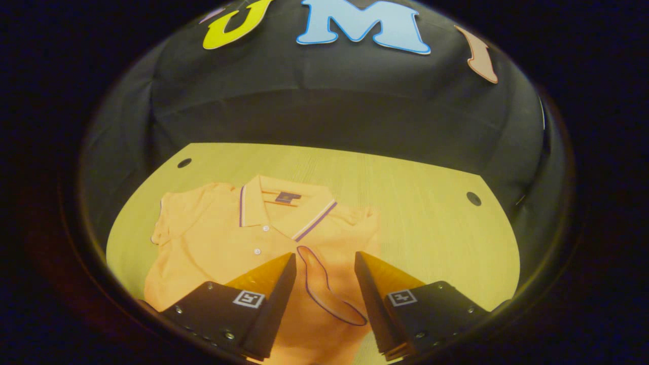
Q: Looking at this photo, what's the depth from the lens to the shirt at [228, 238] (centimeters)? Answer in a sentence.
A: Looking through the camera, the shirt at [228, 238] is about 19.8 centimeters away.
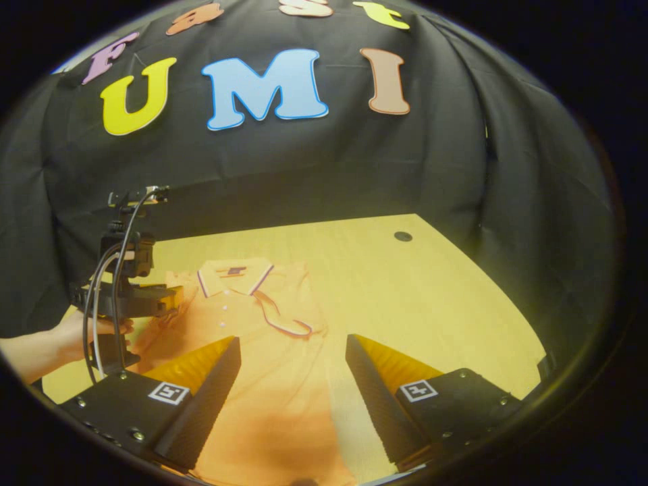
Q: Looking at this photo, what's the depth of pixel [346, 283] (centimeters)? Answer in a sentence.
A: Looking through the camera, pixel [346, 283] is about 35.9 centimeters away.
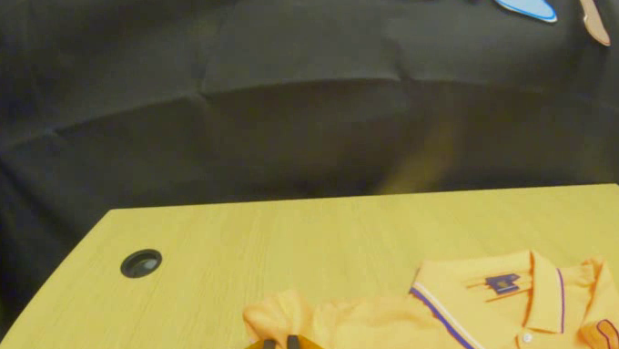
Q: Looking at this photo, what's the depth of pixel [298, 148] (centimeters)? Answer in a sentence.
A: Looking through the camera, pixel [298, 148] is about 47.5 centimeters away.
